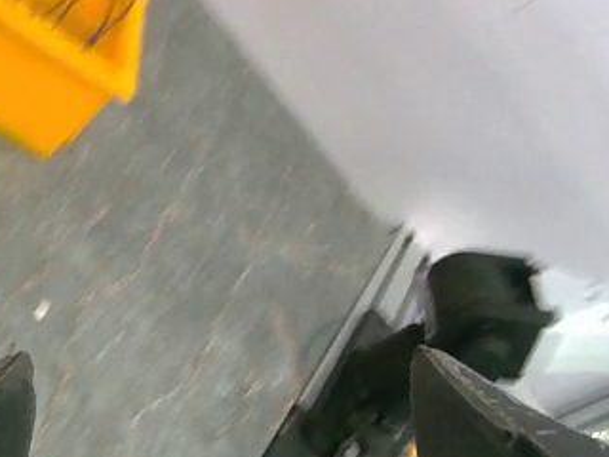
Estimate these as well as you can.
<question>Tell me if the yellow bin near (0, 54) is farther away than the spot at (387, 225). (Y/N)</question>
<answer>N</answer>
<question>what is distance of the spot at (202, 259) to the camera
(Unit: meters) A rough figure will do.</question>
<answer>The depth is 0.52 meters.</answer>
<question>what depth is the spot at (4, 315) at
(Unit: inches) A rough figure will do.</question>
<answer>I'd estimate 14 inches.</answer>
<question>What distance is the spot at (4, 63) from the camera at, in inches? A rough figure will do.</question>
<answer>16 inches, roughly.</answer>
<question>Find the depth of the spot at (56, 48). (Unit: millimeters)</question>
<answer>About 387 millimeters.</answer>
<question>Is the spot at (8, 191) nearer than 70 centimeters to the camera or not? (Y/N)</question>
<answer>Y</answer>
